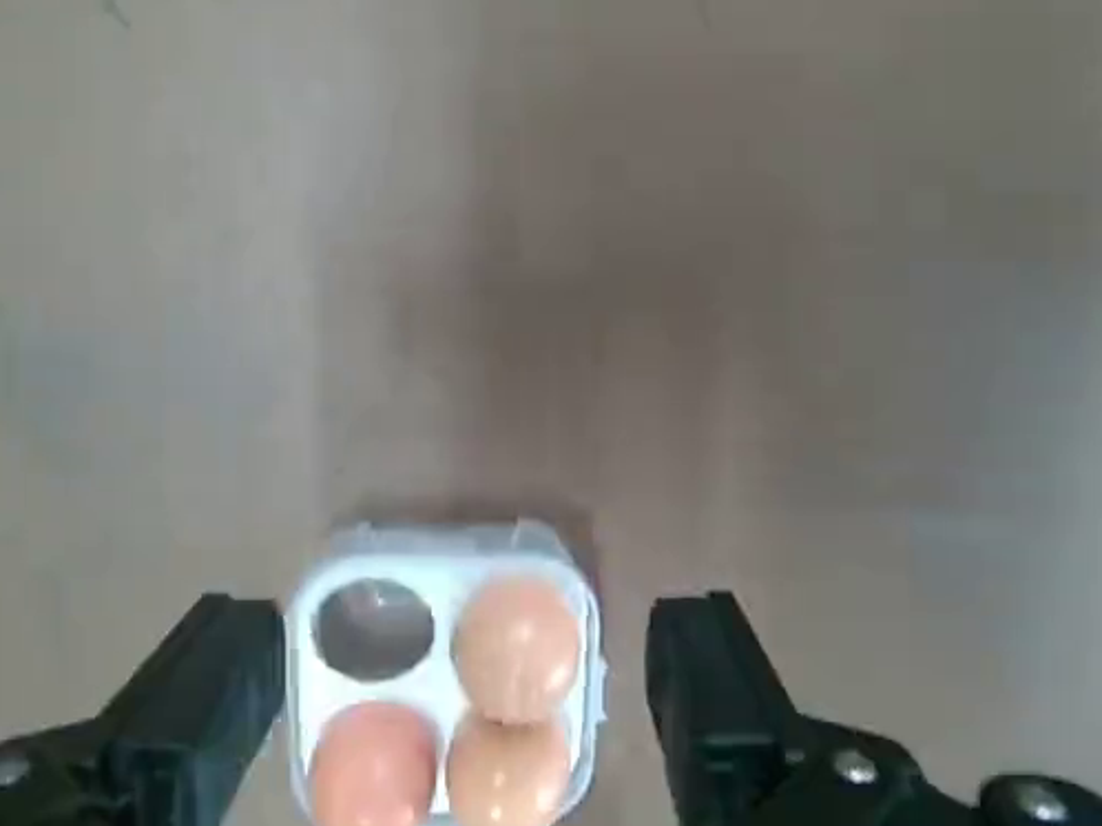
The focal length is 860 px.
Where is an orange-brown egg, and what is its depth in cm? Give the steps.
Location: (507, 773)
Edge pixels: (448, 779), (565, 788)
Size in the image = sqrt((565 - 448)^2 + (788 - 779)^2) = 117 px
Real size ≈ 3.9 cm
Distance = focal length * real size / size in the image = 860 * 3.9 / 117 = 28.7 cm
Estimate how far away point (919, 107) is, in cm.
29.7
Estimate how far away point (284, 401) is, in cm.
29.4
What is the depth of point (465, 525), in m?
0.31
